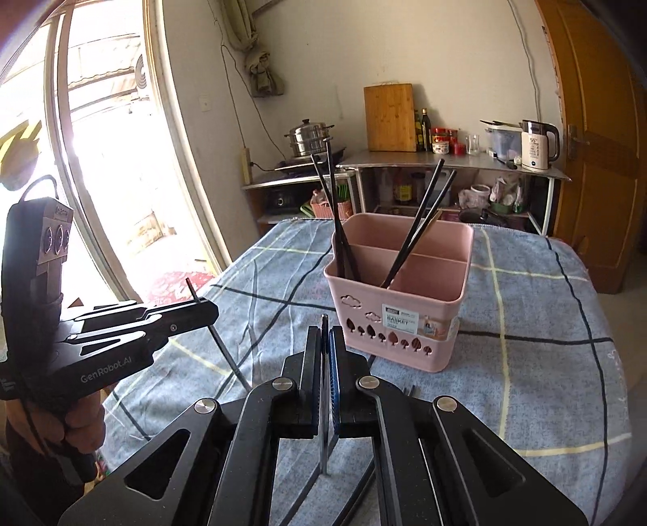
Can you tell if the point at x=117, y=204 is closer to the camera than the point at x=509, y=366? Answer yes or no. no
Distance from camera: which is greater, the point at x=310, y=165 or the point at x=160, y=228? Reply in plain English. The point at x=160, y=228 lies farther out.
Where along the depth axis is the point at x=420, y=359, counting from the camera? Answer in centimetres. Reply in plain English. I'd say 25 cm.
What is the direct line distance between the point at x=509, y=366 and the point at x=200, y=259? Answer in centimetres. Reply in plain English. Best guess: 232 cm.
What's the 3D distance the point at x=484, y=452 to the point at x=117, y=204? Answer in centimetres. Reply in plain English. Estimated: 404 cm.
Who's closer to the camera, the point at x=200, y=259 or the point at x=484, y=452? Reply in plain English. The point at x=484, y=452 is in front.
